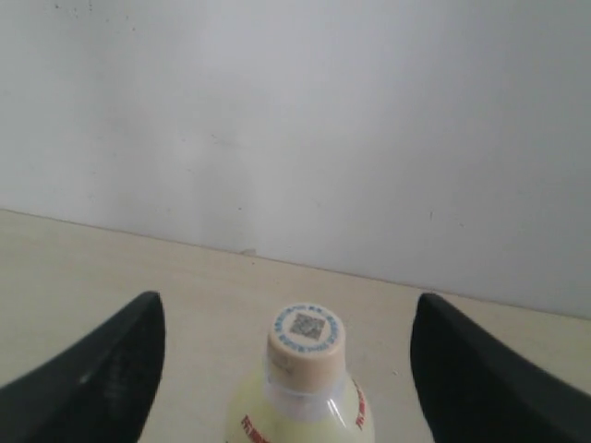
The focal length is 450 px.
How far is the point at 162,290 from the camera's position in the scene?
51.7cm

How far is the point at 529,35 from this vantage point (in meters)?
0.405

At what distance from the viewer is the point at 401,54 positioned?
438mm

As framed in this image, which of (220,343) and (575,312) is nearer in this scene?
(220,343)

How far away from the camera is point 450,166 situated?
1.569 feet

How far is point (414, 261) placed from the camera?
1.773 feet

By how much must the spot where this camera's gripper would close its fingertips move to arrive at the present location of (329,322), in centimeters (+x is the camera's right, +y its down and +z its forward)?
(1.4, 1.5, 6.0)

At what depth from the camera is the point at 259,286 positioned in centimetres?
53.6

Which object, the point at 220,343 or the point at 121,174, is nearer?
the point at 220,343

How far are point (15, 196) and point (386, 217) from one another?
506mm

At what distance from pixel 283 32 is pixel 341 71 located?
6.9cm

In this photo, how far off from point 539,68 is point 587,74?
0.040 m

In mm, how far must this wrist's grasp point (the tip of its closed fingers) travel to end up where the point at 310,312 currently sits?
66

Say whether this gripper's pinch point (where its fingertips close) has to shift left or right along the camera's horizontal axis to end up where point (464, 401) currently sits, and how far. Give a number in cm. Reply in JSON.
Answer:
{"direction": "right", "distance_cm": 3.4}

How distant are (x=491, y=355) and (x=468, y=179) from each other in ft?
1.389

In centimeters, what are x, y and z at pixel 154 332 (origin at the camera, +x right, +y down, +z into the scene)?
(-3.3, 3.0, 10.7)

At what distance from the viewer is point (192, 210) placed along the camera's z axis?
0.580 m

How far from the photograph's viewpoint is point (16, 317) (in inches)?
18.19

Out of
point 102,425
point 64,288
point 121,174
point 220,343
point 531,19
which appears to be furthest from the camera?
point 121,174

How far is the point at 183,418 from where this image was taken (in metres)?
0.373

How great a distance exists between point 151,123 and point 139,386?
47.4 cm

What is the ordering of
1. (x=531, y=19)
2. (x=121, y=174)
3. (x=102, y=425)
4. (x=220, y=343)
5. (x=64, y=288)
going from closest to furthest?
(x=102, y=425) < (x=531, y=19) < (x=220, y=343) < (x=64, y=288) < (x=121, y=174)

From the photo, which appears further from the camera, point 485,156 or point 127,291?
point 127,291

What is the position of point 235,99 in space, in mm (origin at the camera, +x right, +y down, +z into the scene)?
(-63, -114, 498)

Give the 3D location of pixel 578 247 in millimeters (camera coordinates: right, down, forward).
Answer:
(301, 47, 486)

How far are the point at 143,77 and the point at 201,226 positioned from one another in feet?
0.634

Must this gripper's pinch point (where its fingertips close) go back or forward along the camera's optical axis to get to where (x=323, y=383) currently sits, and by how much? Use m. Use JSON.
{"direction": "forward", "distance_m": 0.053}
